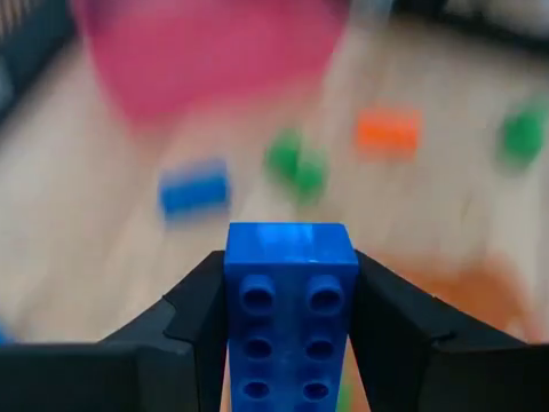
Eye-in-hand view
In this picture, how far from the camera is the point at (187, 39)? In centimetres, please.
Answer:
Close to 47.3 centimetres.
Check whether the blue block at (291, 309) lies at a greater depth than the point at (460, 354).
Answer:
yep
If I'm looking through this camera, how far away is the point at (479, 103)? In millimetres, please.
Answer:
Approximately 483 millimetres.
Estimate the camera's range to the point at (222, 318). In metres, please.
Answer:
Somewhere near 0.083 metres.
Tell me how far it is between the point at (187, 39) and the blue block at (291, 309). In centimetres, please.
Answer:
Best guess: 46.8 centimetres.
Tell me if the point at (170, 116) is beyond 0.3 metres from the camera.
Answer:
yep
